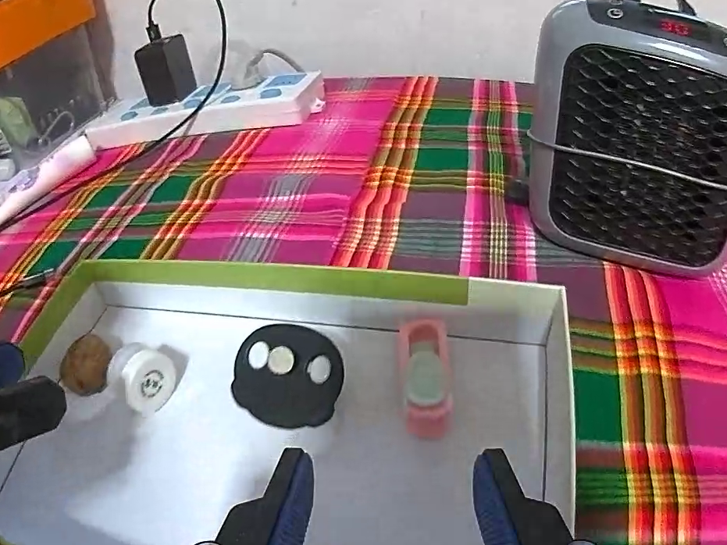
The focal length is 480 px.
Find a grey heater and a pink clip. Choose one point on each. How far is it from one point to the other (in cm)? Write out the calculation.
Grey heater: at (654, 104), depth ≈ 16.2 cm
Pink clip: at (420, 340), depth ≈ 18.5 cm
Gap in the image plane ≈ 14.1 cm
Depth gap = 18.5 − 16.2 = 2.3 cm
Total distance = √(gap in the image plane² + depth gap²) = √(14.1² + 2.3²) = 14.3 cm
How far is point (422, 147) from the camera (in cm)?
33.1
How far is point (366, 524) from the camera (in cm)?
15.8
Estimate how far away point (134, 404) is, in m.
0.183
